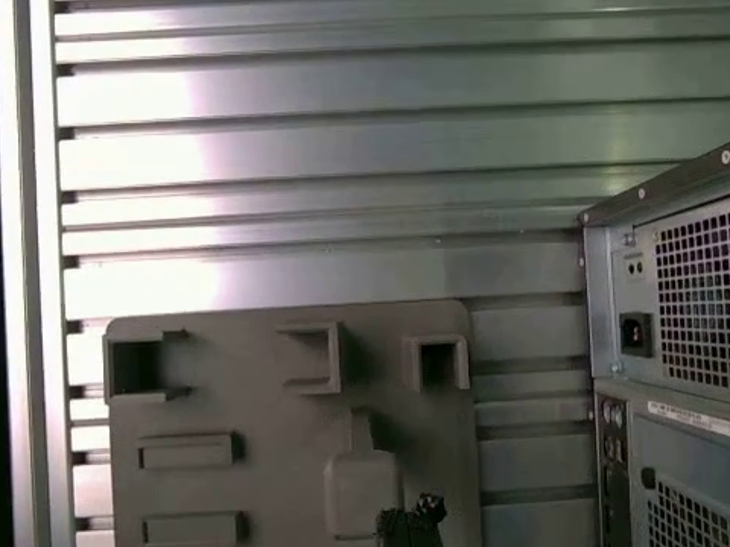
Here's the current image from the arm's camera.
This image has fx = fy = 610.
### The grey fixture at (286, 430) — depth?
354 millimeters.

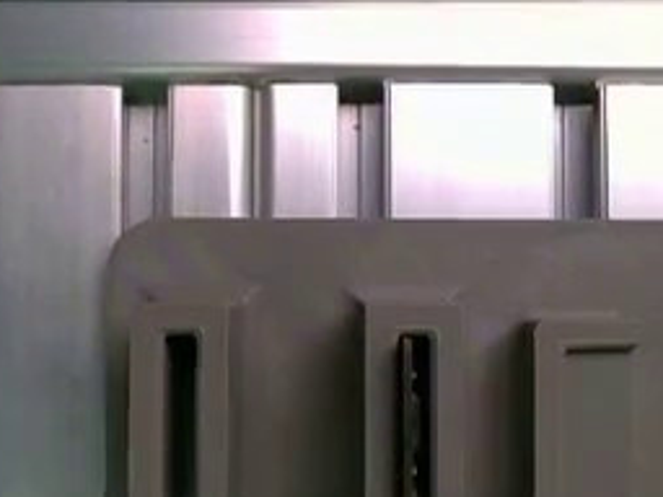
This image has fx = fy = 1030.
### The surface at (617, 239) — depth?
182 millimeters.

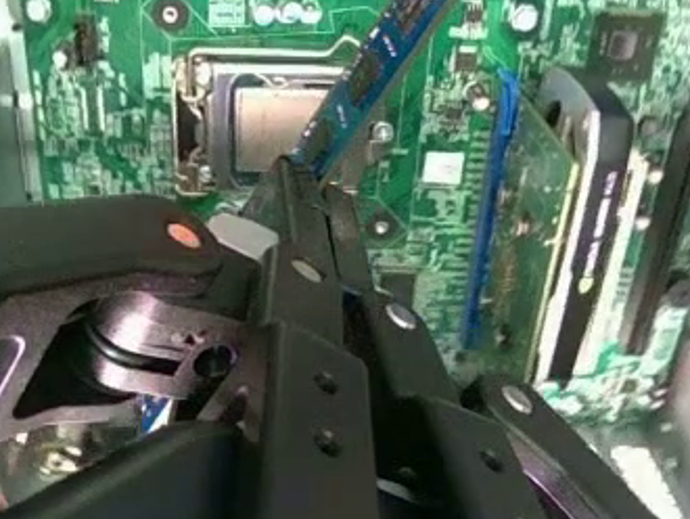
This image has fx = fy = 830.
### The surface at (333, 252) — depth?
146 millimeters.

